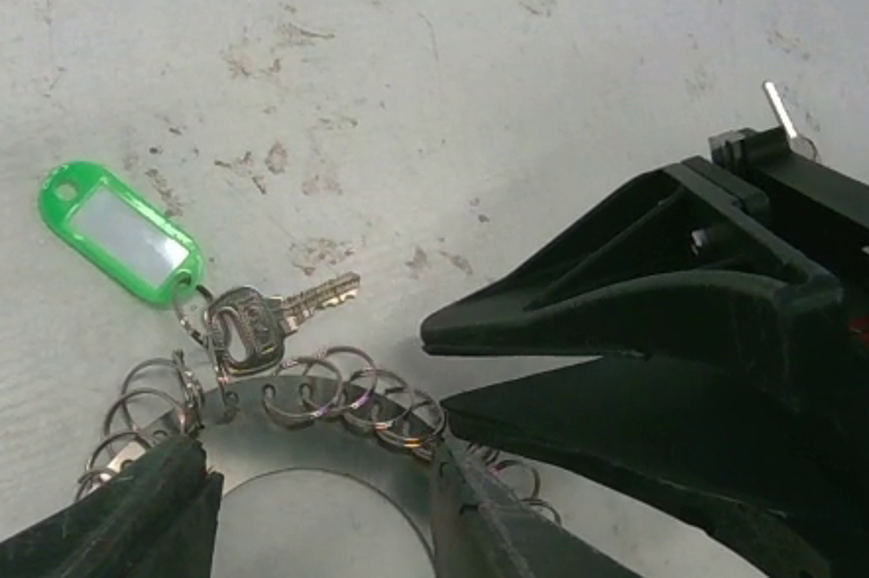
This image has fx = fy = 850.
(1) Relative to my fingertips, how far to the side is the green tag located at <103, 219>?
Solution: Lining my fingers up with the green tag located at <103, 219> takes a sideways move of 0.061 m left.
